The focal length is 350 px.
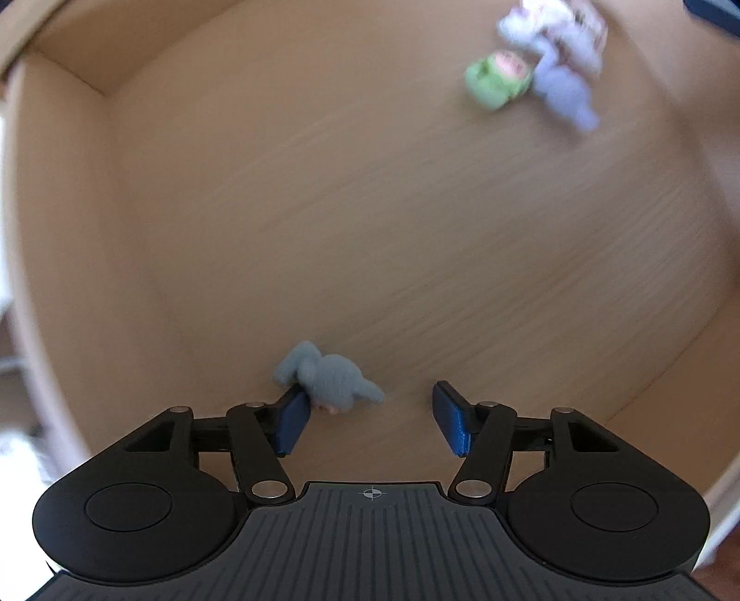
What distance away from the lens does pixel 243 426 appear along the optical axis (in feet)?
0.283

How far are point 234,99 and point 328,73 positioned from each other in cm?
5.2

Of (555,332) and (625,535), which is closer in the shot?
(625,535)

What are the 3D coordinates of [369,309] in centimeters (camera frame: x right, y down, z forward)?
(0.0, 0.0, 15.9)

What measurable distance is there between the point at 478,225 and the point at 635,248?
101mm

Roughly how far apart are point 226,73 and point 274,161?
6.9 centimetres

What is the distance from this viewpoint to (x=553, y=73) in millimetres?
130

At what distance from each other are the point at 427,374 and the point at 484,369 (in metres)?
0.028

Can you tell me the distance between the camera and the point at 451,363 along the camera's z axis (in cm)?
16.0

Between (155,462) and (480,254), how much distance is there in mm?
150

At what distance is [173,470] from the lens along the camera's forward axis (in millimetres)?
60

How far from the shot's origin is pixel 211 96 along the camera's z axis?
0.494ft

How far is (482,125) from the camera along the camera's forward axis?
0.150 metres

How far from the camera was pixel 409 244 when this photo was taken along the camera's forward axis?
0.156 m

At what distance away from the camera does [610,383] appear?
0.514ft

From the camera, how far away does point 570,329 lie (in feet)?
0.517

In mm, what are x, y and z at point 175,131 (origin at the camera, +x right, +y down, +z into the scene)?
(-108, -98, 153)

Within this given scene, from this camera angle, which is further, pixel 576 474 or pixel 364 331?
pixel 364 331

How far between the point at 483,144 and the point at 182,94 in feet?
0.557

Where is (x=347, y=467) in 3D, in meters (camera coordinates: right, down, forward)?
(-0.011, 0.081, 0.163)
